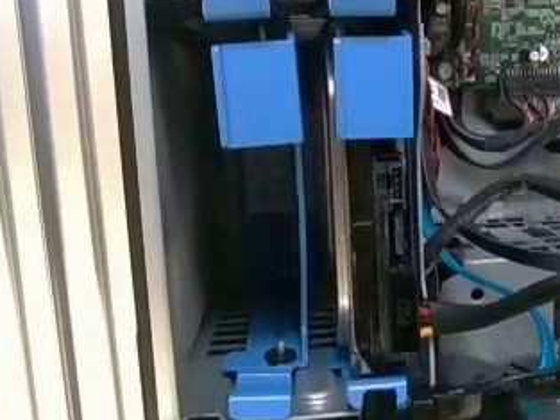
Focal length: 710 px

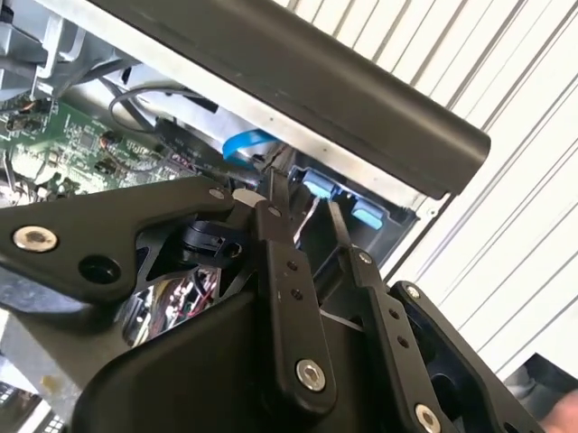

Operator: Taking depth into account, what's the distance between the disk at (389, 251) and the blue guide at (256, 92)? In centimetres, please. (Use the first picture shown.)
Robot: 5.5
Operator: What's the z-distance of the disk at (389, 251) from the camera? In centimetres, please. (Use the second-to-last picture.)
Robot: 19.1
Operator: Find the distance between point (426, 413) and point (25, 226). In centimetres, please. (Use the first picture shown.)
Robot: 22.6
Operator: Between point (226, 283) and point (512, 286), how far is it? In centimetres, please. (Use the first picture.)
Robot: 12.9
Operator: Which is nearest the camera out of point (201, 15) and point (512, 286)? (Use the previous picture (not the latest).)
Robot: point (201, 15)
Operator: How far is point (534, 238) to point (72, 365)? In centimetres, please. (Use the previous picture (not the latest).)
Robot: 21.5
